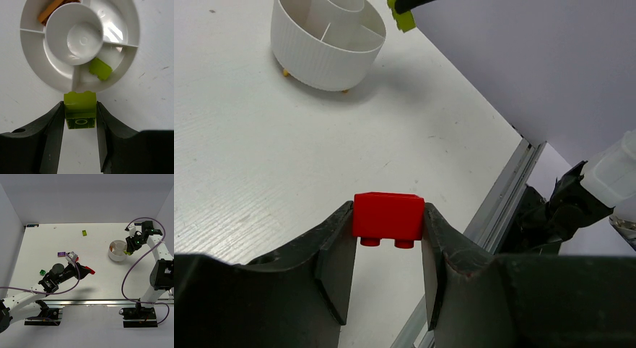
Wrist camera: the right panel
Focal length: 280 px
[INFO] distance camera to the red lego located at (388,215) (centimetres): 13
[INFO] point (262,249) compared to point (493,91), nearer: point (262,249)
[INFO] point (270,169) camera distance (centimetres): 33
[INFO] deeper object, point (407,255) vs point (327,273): point (407,255)
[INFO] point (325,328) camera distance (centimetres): 8
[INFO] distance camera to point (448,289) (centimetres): 7
